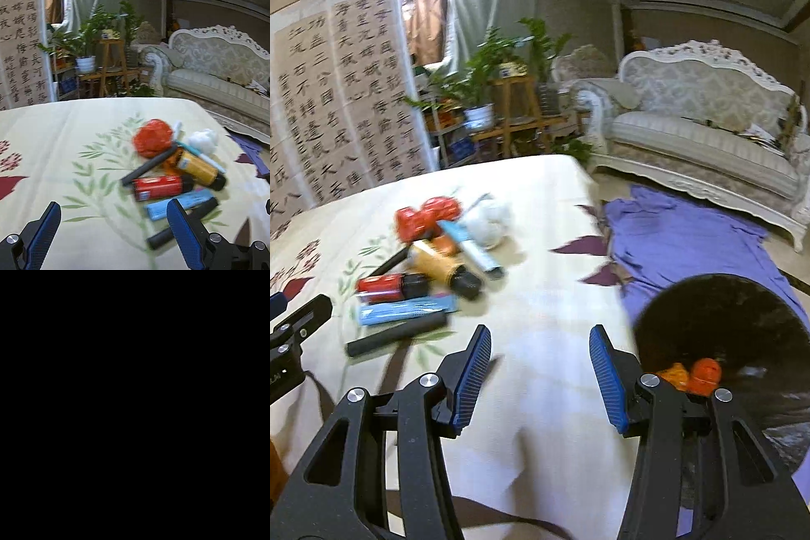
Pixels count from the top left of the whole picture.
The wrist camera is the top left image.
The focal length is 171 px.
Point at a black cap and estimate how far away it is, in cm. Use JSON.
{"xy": [219, 182], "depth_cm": 17.7}
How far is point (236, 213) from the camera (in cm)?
15.7
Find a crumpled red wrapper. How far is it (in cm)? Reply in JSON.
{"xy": [153, 139], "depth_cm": 21.2}
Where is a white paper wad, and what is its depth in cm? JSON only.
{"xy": [204, 140], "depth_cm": 21.2}
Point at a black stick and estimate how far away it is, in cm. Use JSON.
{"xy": [161, 238], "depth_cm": 13.9}
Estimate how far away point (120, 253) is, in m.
0.14
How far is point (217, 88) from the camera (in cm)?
124.8
